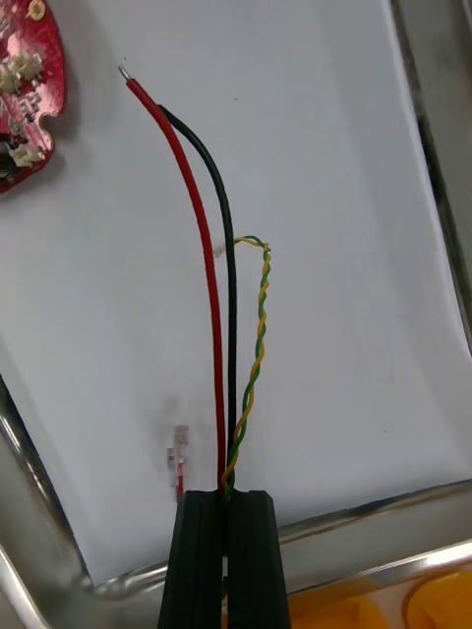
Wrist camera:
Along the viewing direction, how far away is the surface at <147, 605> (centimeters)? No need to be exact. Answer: 19 cm
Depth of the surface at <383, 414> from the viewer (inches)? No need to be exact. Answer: 7 in
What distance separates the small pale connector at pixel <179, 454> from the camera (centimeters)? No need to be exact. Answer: 19 cm
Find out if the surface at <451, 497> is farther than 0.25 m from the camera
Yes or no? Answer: no
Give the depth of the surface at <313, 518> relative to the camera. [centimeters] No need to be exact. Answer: 19 cm
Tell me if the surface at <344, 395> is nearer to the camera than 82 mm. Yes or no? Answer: no
